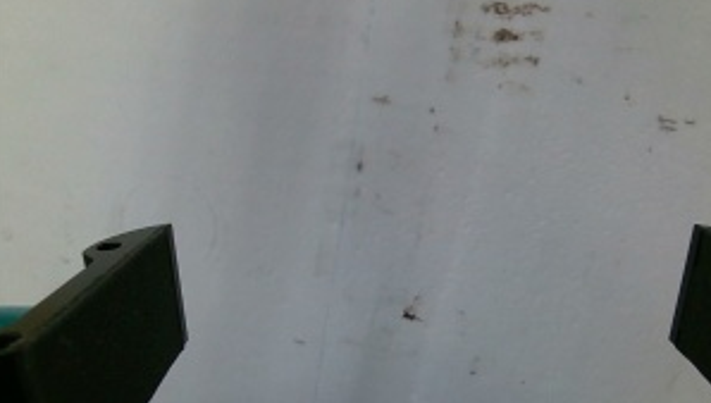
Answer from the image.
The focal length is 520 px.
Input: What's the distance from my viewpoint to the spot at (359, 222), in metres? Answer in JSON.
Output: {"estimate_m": 0.247}
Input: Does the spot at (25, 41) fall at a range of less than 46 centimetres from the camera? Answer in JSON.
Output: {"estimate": true}
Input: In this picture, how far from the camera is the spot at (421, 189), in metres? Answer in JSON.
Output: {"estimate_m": 0.240}
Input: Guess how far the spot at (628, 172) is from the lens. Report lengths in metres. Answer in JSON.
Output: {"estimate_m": 0.225}
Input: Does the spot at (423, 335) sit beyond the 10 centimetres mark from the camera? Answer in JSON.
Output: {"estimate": true}
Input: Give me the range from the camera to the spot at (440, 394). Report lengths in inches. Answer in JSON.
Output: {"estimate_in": 9.9}
